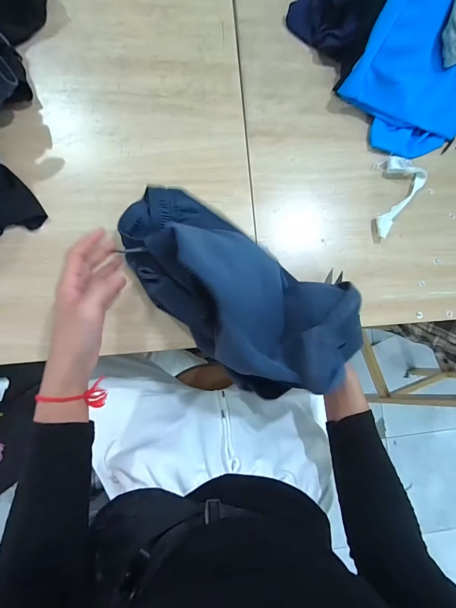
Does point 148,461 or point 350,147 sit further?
point 350,147

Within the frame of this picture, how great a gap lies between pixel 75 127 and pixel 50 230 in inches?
7.42

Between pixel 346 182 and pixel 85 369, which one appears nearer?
pixel 85 369

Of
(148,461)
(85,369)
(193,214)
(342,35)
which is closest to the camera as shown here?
(85,369)

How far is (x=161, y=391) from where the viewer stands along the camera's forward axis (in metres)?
0.57

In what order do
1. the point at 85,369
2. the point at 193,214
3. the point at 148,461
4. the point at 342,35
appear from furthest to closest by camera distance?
the point at 342,35
the point at 193,214
the point at 148,461
the point at 85,369

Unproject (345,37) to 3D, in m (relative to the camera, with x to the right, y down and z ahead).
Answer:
(0.217, -0.489, 0.569)

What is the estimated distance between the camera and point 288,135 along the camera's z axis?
57.5 cm

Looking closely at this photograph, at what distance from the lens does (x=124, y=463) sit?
466mm

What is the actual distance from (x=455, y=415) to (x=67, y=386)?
1619 mm

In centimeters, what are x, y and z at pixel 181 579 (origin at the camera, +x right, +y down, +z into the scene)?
(-5.0, 29.6, 33.3)

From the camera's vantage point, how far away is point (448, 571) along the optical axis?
128.3 centimetres

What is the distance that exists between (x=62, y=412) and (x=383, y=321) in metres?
0.53

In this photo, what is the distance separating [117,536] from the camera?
1.194 ft

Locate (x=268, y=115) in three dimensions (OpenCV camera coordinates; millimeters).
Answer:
(76, -352, 578)

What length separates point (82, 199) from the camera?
0.52 metres

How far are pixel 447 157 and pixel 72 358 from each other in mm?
755

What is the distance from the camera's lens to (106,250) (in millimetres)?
437

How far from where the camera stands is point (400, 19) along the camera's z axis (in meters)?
0.50

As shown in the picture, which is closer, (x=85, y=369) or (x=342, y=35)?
(x=85, y=369)

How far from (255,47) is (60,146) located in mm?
414

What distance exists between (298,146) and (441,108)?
0.933 feet

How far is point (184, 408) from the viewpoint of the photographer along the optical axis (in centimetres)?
54.4
